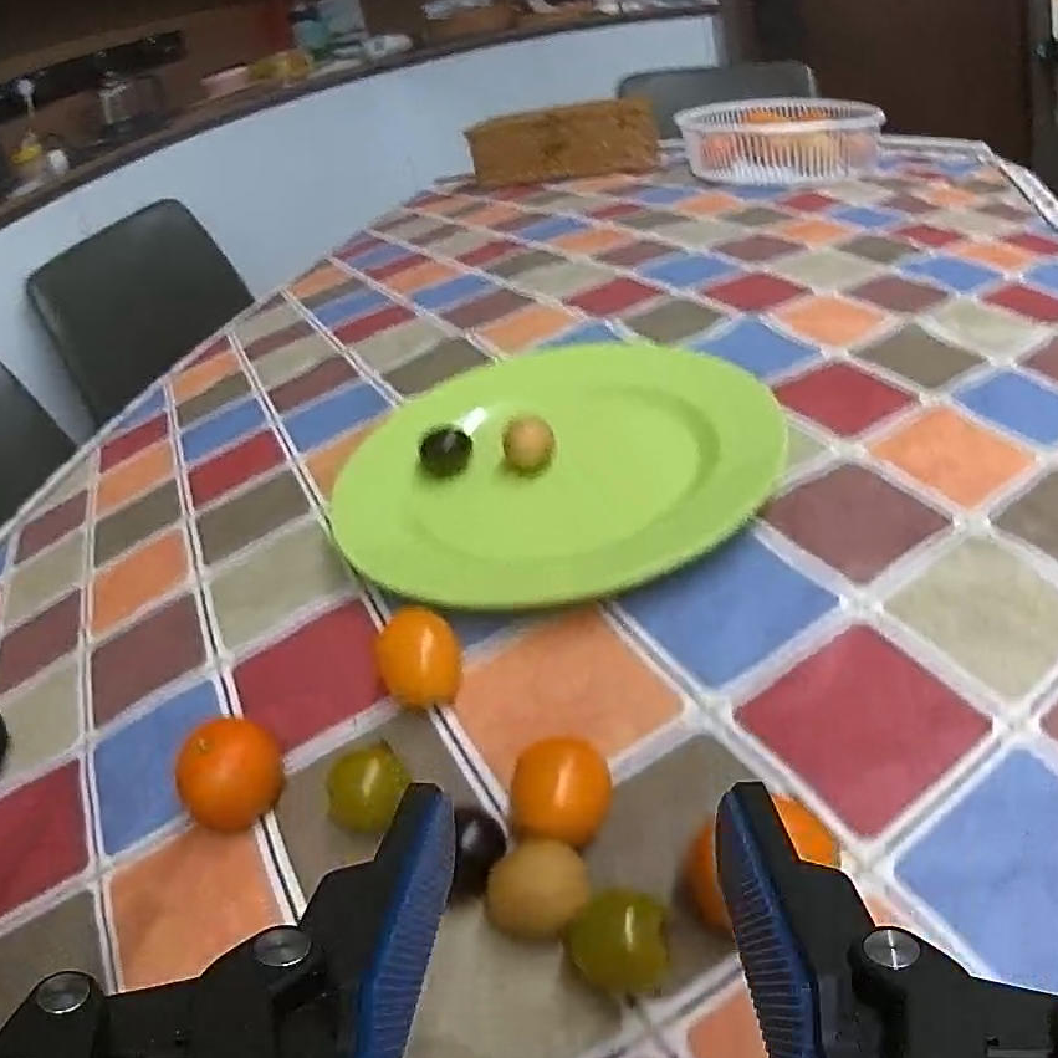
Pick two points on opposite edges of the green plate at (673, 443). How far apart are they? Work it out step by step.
Real span ≈ 21.5 cm
Edges: (330, 514), (785, 438)
Span in pixels = √((785 - 330)² + (514 - 438)²) = 461 px
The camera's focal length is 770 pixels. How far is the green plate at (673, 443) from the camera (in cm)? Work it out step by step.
Distance from the camera = focal length × real span / span in pixels = 770 × 21.5 / 461 = 35.9 cm
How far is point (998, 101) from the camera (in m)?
1.755
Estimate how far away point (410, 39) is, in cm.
183.2
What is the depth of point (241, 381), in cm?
58.0
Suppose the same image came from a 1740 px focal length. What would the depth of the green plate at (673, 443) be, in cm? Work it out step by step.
Distance from the camera = focal length × real span / span in pixels = 1740 × 21.5 / 461 = 81.1 cm
